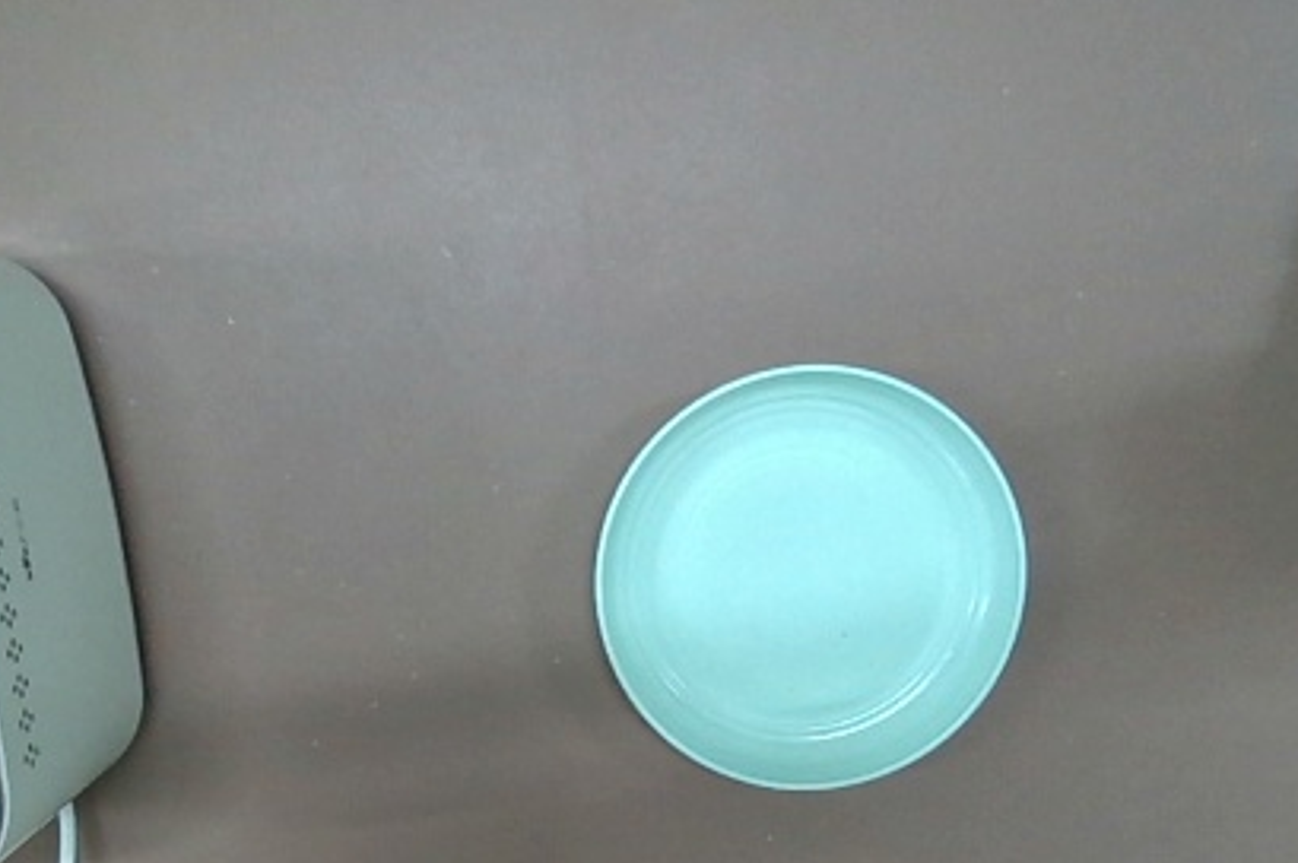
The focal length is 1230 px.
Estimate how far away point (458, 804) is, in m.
0.61
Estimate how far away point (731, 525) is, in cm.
58.2
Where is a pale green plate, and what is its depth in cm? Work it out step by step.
Location: (814, 553)
Edges: (598, 577), (1023, 577)
Size in pixels = 1023 − 598 = 425 px
Physical size ≈ 19.7 cm
Distance from the camera = focal length × physical size / size in pixels = 1230 × 19.7 / 425 = 57.0 cm
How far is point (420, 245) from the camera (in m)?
0.57
